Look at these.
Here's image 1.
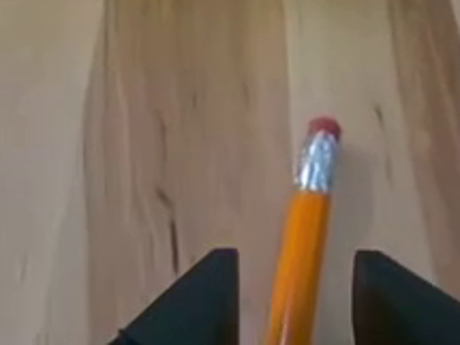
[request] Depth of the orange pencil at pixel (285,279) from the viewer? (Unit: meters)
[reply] 0.122 metres.
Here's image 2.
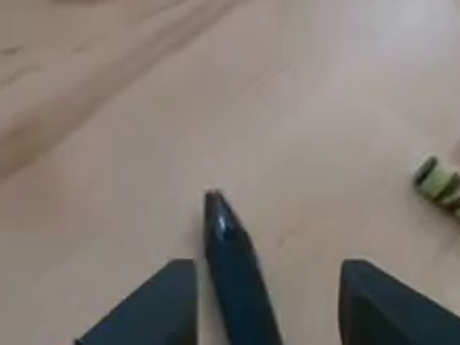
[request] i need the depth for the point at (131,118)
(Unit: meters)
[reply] 0.159 metres.
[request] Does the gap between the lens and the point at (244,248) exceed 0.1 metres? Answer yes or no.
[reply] Yes.
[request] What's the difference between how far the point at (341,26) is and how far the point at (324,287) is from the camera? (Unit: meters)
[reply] 0.053 metres.
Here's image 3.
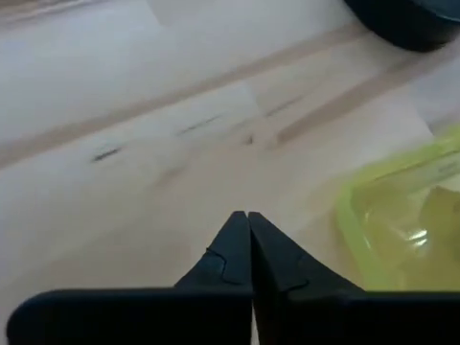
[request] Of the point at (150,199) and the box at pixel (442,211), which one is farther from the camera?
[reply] The box at pixel (442,211).
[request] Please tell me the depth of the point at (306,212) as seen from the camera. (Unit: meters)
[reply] 0.168 metres.
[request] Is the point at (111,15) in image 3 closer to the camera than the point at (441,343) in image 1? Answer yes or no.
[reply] No.
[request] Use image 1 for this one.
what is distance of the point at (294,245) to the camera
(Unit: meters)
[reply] 0.127 metres.
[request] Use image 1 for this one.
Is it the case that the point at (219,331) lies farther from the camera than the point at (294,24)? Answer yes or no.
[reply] No.
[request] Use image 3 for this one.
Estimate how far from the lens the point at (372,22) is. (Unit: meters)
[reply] 0.224 metres.
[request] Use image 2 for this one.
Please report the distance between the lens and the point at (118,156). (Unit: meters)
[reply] 0.152 metres.
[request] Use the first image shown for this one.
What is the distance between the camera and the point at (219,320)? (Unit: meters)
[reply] 0.081 metres.
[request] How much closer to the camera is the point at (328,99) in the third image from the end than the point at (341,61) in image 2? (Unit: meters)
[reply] 0.039 metres.
